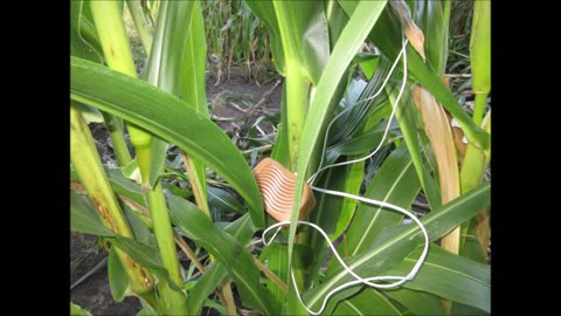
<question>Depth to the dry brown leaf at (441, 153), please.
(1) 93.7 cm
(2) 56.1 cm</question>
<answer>(1)</answer>
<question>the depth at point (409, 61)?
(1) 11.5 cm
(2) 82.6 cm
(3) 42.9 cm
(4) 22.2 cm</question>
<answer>(2)</answer>
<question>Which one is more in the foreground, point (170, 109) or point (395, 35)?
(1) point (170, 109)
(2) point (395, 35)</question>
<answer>(1)</answer>
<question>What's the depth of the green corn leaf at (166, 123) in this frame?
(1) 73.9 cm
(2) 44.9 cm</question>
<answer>(1)</answer>
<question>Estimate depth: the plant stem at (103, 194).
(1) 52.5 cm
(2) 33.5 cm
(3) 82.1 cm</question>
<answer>(3)</answer>
